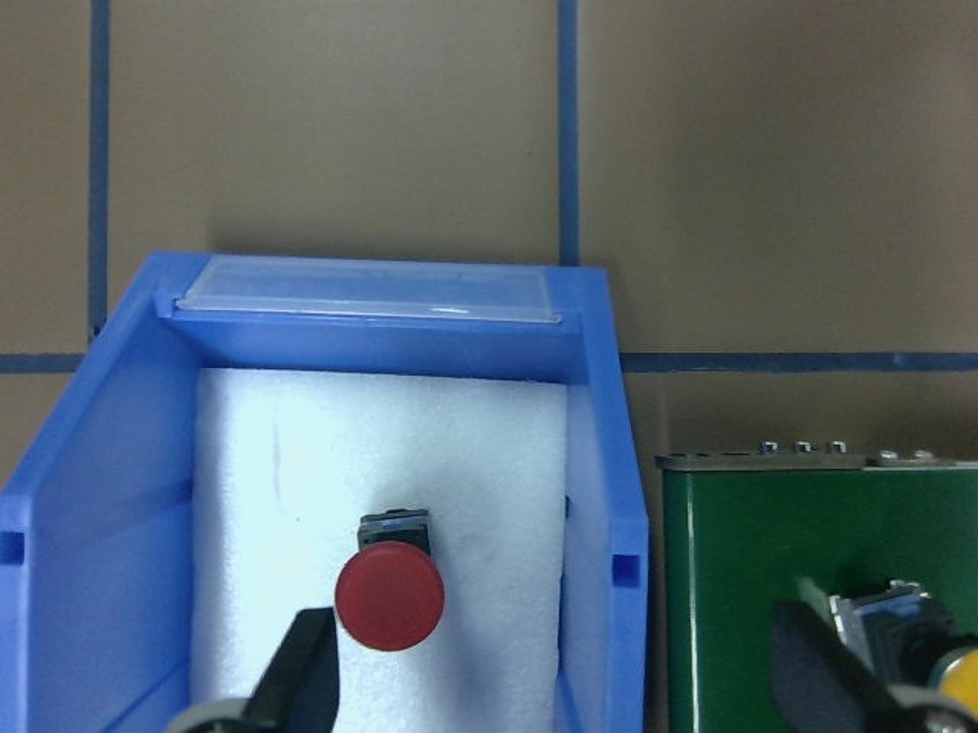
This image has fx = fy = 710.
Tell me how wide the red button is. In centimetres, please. 4 centimeters
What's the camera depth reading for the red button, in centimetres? 25 centimeters
